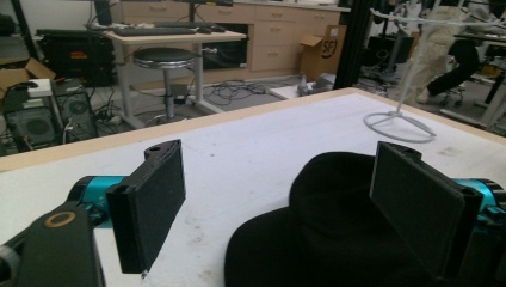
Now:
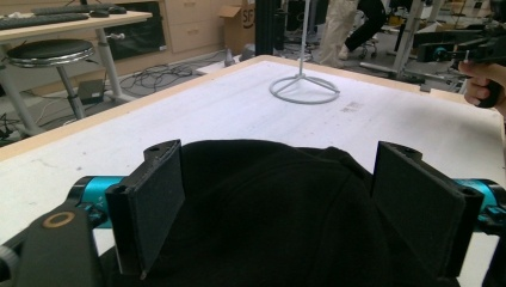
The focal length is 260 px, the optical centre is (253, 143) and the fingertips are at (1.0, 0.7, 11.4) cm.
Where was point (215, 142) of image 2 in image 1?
[351, 154]
